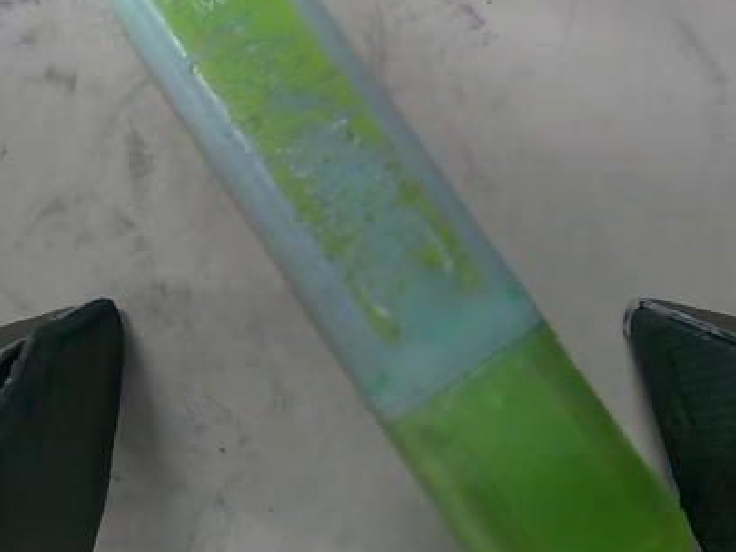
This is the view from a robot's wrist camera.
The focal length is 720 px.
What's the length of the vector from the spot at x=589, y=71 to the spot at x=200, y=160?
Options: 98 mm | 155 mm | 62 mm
62 mm
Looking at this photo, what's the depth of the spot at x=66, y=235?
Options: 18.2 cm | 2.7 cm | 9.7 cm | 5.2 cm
9.7 cm
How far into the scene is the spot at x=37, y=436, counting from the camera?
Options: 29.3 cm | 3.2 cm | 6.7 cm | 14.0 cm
6.7 cm
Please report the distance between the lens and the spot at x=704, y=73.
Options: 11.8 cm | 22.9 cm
11.8 cm
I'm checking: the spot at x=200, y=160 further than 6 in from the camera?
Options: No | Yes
No
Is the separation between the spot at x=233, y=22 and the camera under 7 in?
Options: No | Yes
Yes
